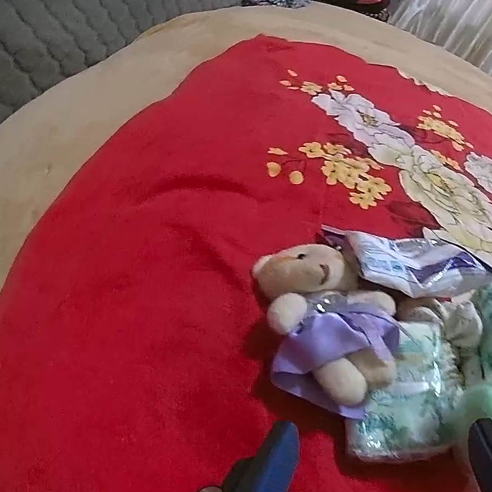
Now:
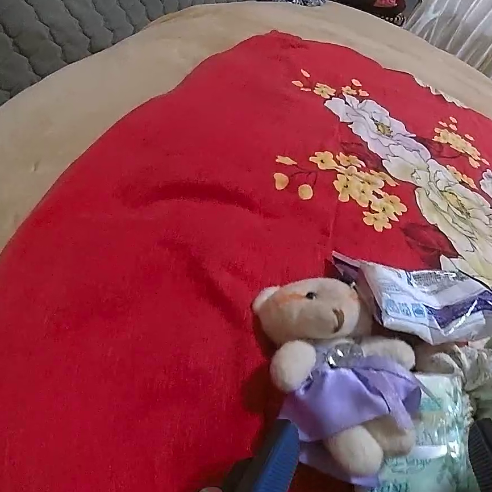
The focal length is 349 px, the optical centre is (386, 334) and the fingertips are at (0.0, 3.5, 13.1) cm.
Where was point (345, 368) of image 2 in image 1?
[331, 312]
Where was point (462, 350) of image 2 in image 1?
[442, 304]
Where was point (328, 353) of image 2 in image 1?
[317, 302]
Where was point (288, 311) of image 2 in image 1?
[281, 270]
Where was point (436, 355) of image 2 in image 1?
[418, 308]
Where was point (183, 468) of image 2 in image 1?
[189, 410]
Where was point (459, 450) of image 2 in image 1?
[441, 388]
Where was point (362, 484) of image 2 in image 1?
[351, 417]
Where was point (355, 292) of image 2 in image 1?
[340, 254]
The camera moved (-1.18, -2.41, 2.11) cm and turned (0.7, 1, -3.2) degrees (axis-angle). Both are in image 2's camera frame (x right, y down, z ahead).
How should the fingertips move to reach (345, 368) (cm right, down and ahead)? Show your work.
Same point in image 1: (331, 312)
Lens distortion: small
With the camera's turn undone = (331, 312) rotated by (-0.7, -1, 3.2) degrees = (326, 313)
Disparity in y = 313 − 368 = -55 px
Pixels from centre = 313 − 334 = -21 px
Depth = (focal length × move down − pixels from centre × move ahead) ÷ disparity = (349 × (-2.41) − (-21) × 2.11) ÷ (-55) = (-841.09 − (-44.31)) ÷ (-55) = -796.78 ÷ (-55) = 14.5 cm
Right of the camera = (x − centre x) × depth ÷ focal length = (345 − 386) × 14.5 ÷ 349 = -1.7 cm
Down from the camera = (y − centre y) × depth ÷ focal length = (368 − 334) × 14.5 ÷ 349 = 1.4 cm
From the fingertips = (right, down, depth) − fingertips = (-1.7, 1.4, 14.5) − (0.0, 3.5, 13.1) = (-1.7, -2.1, 1.4) cm
Between the fingers? no
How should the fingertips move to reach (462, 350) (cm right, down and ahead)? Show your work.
Same point in image 1: (442, 304)
Lens distortion: small
With the camera's turn undone = (442, 304) rotated by (-0.7, -1, 3.2) degrees = (437, 311)
Disparity in y = 311 − 350 = -39 px
Pixels from centre = 311 − 334 = -23 px
Depth = (focal length × move down − pixels from centre × move ahead) ÷ disparity = (349 × (-2.41) − (-23) × 2.11) ÷ (-39) = (-841.09 − (-48.53)) ÷ (-39) = -792.56 ÷ (-39) = 20.3 cm
Right of the camera = (x − centre x) × depth ÷ focal length = (462 − 386) × 20.3 ÷ 349 = 4.4 cm
Down from the camera = (y − centre y) × depth ÷ focal length = (350 − 334) × 20.3 ÷ 349 = 0.9 cm
From the fingertips = (right, down, depth) − fingertips = (4.4, 0.9, 20.3) − (0.0, 3.5, 13.1) = (4.4, -2.6, 7.2) cm
Between the fingers? no
